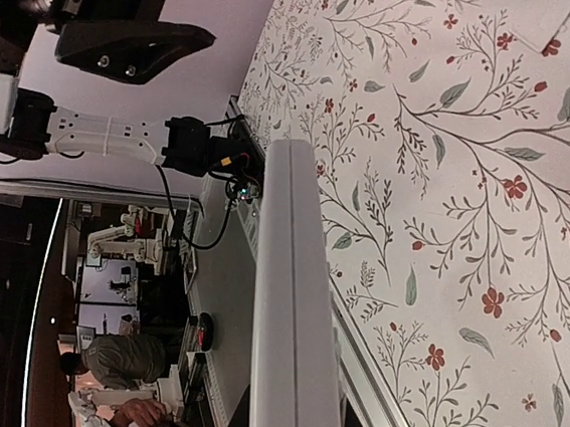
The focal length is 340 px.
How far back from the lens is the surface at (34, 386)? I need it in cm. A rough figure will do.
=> 343 centimetres
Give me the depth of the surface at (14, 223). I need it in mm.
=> 772 millimetres
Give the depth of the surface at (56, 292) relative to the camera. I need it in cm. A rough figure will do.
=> 439 centimetres
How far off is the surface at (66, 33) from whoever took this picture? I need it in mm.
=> 132 millimetres
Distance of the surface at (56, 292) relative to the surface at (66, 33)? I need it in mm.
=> 5607 millimetres
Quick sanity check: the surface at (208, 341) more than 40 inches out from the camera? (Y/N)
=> N
